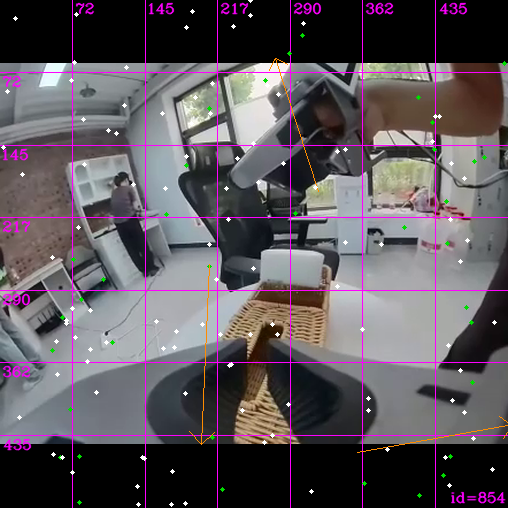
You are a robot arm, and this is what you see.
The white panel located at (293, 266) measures 5.9 cm across.
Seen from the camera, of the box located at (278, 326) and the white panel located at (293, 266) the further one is the white panel.
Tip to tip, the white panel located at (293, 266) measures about 10.8 cm.
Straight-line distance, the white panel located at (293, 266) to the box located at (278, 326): 10.2 cm.
